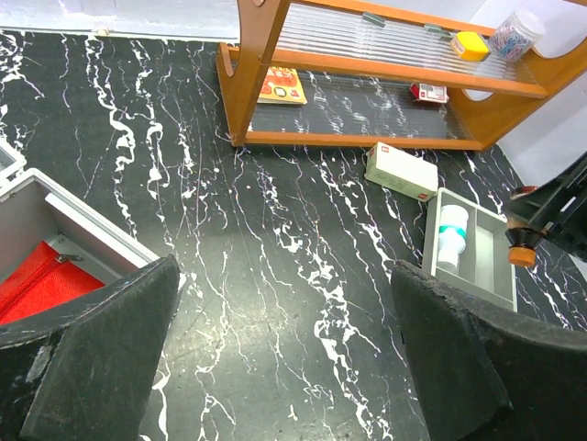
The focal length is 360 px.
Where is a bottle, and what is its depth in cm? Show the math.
Location: (453, 215)
Edge pixels: (439, 237), (465, 239)
Size in pixels = sqrt((465 - 439)^2 + (239 - 237)^2) = 26 px
True size ≈ 3.9 cm
Distance = focal length * true size / size in pixels = 360 * 3.9 / 26 = 54.0 cm
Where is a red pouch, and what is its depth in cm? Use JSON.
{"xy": [46, 280], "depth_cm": 34.3}
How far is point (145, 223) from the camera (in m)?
0.42
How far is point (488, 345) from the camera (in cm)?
7.7
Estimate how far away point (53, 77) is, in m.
0.47
